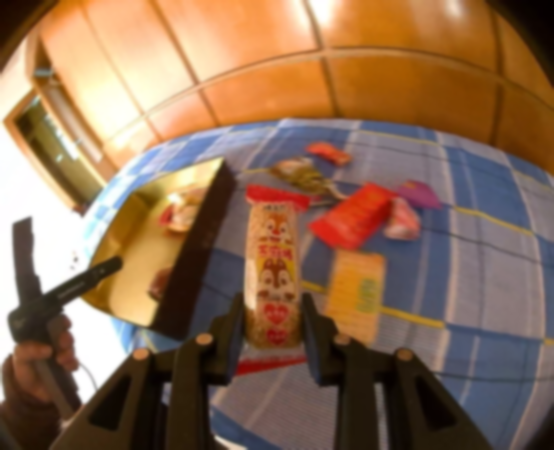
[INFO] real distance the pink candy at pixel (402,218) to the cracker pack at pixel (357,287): 88mm
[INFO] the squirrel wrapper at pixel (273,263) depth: 110mm
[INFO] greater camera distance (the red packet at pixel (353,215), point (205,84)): Point (205,84)
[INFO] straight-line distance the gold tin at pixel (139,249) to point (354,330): 377mm
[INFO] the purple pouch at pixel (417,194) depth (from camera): 193mm
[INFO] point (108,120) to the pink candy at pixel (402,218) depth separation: 586mm
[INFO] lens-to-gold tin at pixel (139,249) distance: 346mm
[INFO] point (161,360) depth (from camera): 66mm
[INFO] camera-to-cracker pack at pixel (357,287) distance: 173mm
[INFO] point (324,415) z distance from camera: 128mm
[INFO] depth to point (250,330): 96mm
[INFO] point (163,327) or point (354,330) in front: Point (354,330)
